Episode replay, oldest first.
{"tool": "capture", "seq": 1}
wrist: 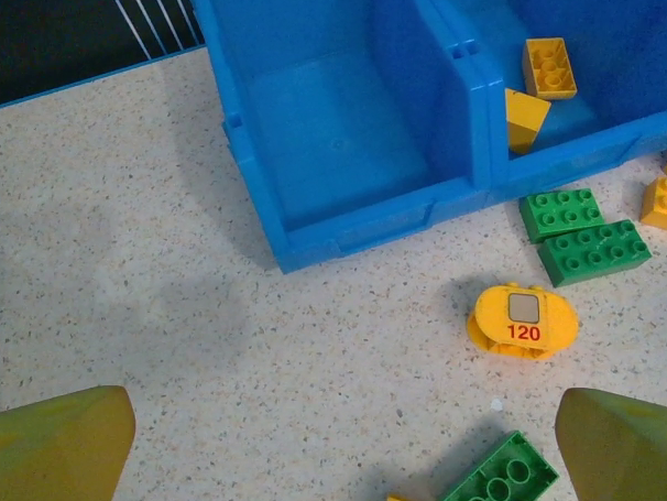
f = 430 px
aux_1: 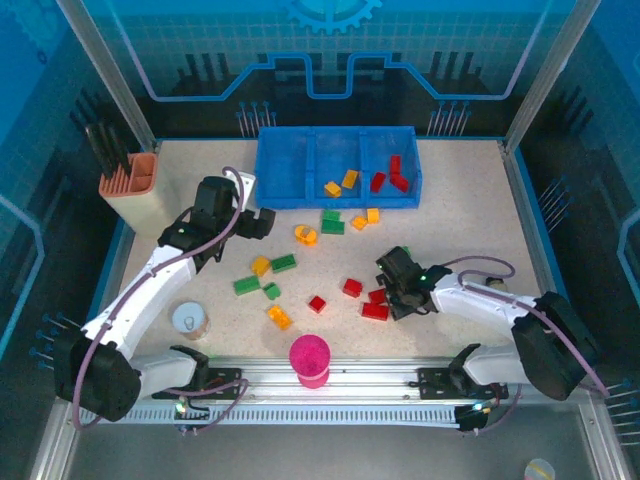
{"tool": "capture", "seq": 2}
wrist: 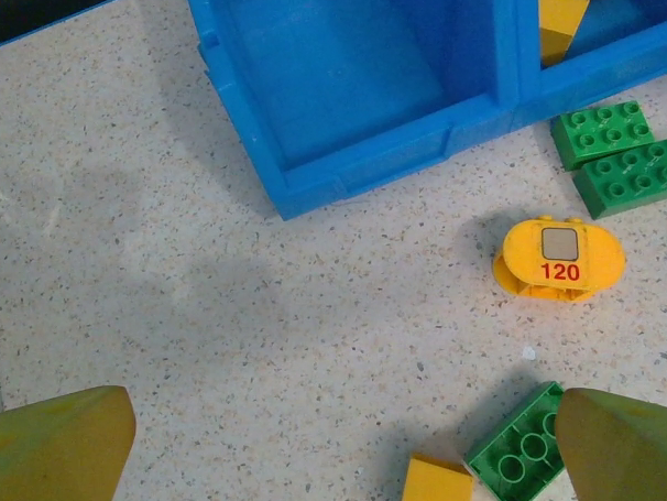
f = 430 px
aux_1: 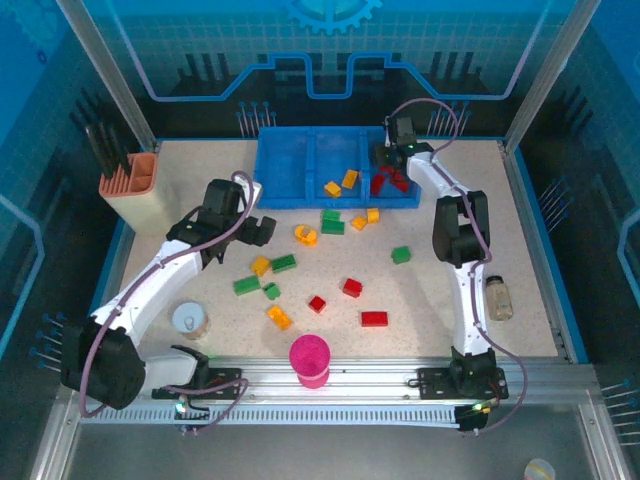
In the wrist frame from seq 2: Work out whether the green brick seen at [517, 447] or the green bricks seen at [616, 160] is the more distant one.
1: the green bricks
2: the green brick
1: the green bricks
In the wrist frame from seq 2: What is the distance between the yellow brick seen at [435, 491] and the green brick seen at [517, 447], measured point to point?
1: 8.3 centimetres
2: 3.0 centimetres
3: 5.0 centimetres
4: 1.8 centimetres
3: 5.0 centimetres
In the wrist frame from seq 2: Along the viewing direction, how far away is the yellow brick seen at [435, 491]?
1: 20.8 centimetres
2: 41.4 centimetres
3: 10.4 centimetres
1: 20.8 centimetres
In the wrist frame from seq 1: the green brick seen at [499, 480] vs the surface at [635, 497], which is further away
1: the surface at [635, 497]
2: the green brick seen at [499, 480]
2: the green brick seen at [499, 480]
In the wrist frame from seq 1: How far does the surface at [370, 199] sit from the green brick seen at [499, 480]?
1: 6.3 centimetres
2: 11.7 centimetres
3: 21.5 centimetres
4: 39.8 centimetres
3: 21.5 centimetres
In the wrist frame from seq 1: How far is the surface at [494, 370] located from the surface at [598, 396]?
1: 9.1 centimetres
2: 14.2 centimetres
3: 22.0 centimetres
3: 22.0 centimetres
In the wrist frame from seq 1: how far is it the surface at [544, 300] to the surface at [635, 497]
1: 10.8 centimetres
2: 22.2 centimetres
2: 22.2 centimetres
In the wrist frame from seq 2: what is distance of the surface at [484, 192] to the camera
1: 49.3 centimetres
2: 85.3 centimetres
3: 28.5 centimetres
3: 28.5 centimetres
